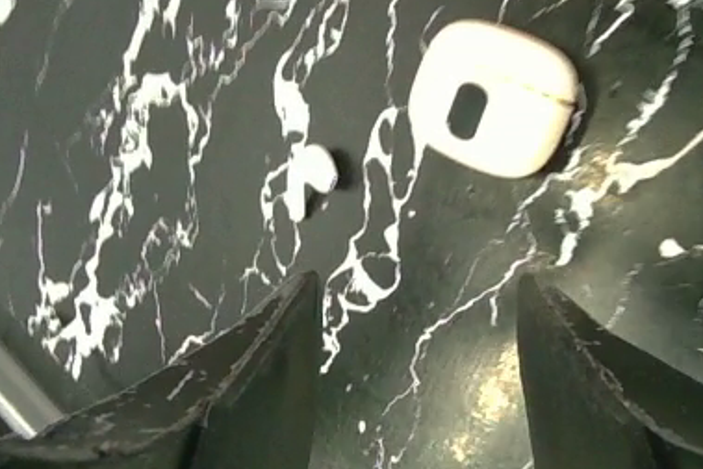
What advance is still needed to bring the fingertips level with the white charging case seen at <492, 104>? 0.085m.
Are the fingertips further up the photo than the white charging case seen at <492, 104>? No.
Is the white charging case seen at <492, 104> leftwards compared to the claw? No.
